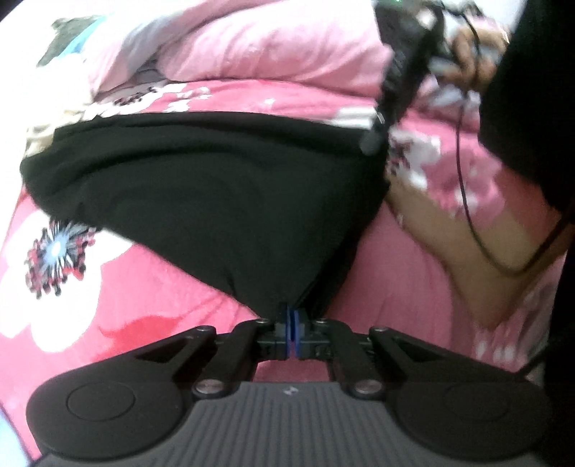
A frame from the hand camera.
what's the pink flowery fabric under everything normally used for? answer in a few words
covering a bed

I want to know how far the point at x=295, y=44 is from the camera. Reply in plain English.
Close to 0.375 m.

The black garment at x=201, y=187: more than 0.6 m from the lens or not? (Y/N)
N.

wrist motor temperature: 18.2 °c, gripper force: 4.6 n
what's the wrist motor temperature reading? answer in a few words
18.2 °c

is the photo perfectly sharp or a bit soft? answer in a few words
a bit soft

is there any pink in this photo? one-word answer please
yes

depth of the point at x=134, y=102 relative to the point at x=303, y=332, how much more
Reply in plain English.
The gap is 0.337 m.

